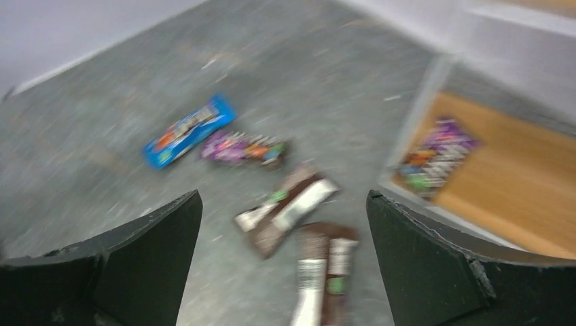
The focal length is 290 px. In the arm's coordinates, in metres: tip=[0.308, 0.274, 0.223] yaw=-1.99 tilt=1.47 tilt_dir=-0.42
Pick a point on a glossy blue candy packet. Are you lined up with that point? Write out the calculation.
Glossy blue candy packet: at (189, 132)
Going straight down, the gripper lands at: (291, 284)
Gap right in the image ≈ -0.142 m
Gap up in the image ≈ 0.198 m
Image right, in the arm's axes = (cos(yaw), sin(yaw)) = (cos(-1.99), sin(-1.99)) = (-0.407, -0.913)
Image up, in the arm's axes = (-sin(yaw), cos(yaw)) = (0.913, -0.407)
Move = gap right · image right + gap up · image up = -0.142 · (-0.407, -0.913) + 0.198 · (0.913, -0.407) = (0.239, 0.049) m
New position = tip + move = (0.308, 0.274) + (0.239, 0.049) = (0.547, 0.323) m
Distance to move = √(0.239² + 0.049²) = 0.244 m
Lined up (within 0.02 m)? 0.244 ≥ 0.02, so no
